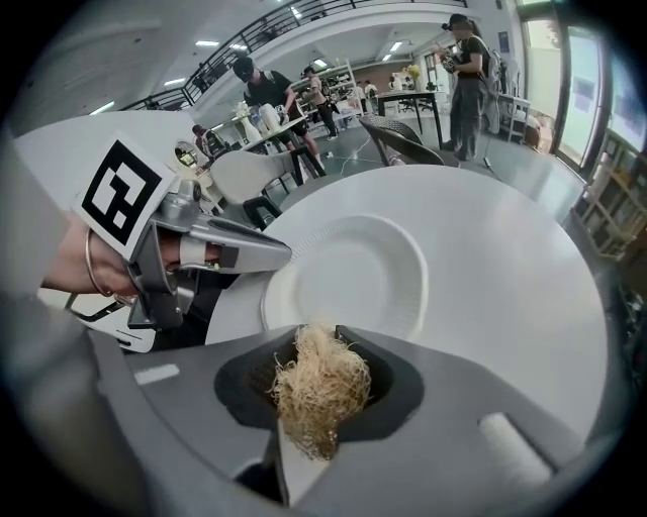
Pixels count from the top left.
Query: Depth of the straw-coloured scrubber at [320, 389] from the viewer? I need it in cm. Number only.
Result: 7.1
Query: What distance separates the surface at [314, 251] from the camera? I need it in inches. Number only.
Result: 7.0
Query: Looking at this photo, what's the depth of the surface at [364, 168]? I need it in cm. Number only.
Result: 163.4
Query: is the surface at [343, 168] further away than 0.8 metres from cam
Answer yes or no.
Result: yes
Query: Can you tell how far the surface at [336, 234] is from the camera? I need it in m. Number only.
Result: 0.177
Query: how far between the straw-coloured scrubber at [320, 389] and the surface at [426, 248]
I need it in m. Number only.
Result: 0.150
